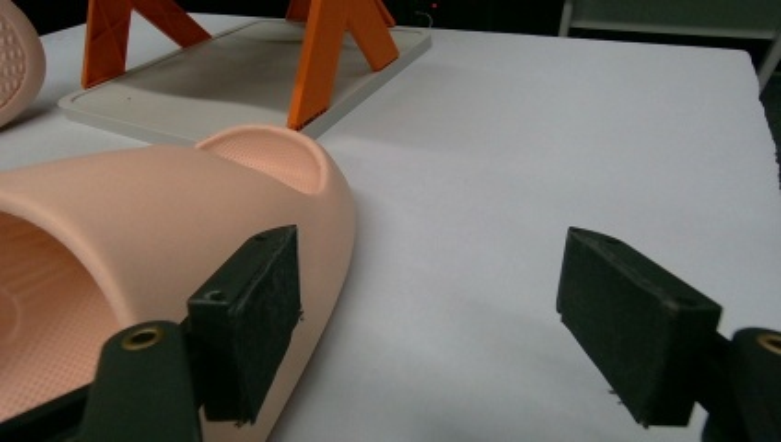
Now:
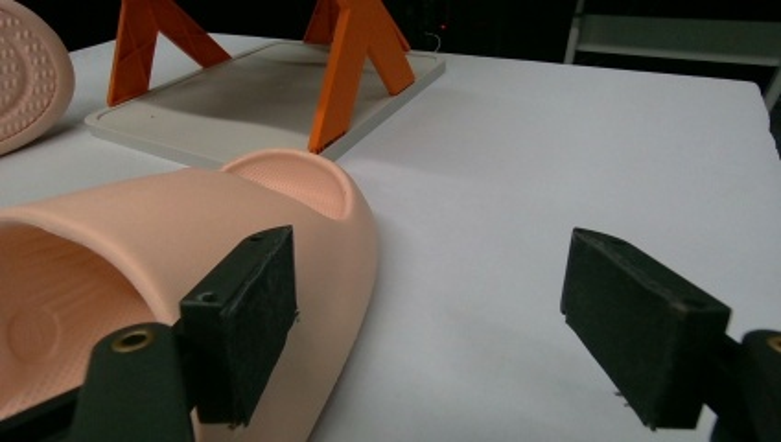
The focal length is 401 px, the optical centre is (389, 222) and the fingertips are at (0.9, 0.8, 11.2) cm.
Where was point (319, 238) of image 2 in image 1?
[292, 214]
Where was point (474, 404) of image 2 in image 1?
[454, 378]
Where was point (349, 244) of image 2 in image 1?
[323, 219]
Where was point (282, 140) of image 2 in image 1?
[261, 119]
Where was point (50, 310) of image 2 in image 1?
[8, 292]
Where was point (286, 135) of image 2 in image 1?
[265, 113]
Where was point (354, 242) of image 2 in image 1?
[329, 217]
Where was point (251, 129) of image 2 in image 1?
[230, 109]
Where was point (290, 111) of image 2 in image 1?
[270, 89]
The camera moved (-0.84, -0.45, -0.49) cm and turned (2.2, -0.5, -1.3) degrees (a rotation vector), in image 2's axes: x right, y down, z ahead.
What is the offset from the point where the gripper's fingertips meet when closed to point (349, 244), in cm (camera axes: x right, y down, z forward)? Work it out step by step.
Same point in image 1: (323, 219)
Lens distortion: small
Without the rotation = (323, 219) rotated by (-2.2, 0.5, 1.3) degrees = (326, 233)
Disparity in x = 326 - 349 = -23 px
Pixels from centre = 326 - 389 = -63 px
Depth = (focal length * move right - pixels from centre * move ahead) / disparity = (401 * (-0.84) - (-63) * (-0.49)) / (-23) = (-336.84 - 30.87) / (-23) = -367.71 / (-23) = 16.0 cm
Right of the camera = (x - centre x) * depth / focal length = (349 - 389) * 16.0 / 401 = -1.6 cm
Down from the camera = (y - centre y) * depth / focal length = (244 - 222) * 16.0 / 401 = 0.9 cm
Offset = (right, down, depth) - fingertips = (-1.6, 0.9, 16.0) - (0.9, 0.8, 11.2) = (-2.5, 0.1, 4.8) cm
If I closed now, would that point be between the fingertips? no
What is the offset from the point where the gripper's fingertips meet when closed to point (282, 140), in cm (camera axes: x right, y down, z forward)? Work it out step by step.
Same point in image 1: (261, 119)
Lens distortion: small
Without the rotation = (261, 119) rotated by (-2.2, 0.5, 1.3) degrees = (268, 133)
Disparity in x = 268 - 282 = -14 px
Pixels from centre = 268 - 389 = -121 px
Depth = (focal length * move right - pixels from centre * move ahead) / disparity = (401 * (-0.84) - (-121) * (-0.49)) / (-14) = (-336.84 - 59.29) / (-14) = -396.13 / (-14) = 28.3 cm
Right of the camera = (x - centre x) * depth / focal length = (282 - 389) * 28.3 / 401 = -7.6 cm
Down from the camera = (y - centre y) * depth / focal length = (140 - 222) * 28.3 / 401 = -5.8 cm
Offset = (right, down, depth) - fingertips = (-7.6, -5.8, 28.3) - (0.9, 0.8, 11.2) = (-8.5, -6.6, 17.1) cm
If I closed now, would that point be between the fingertips? no
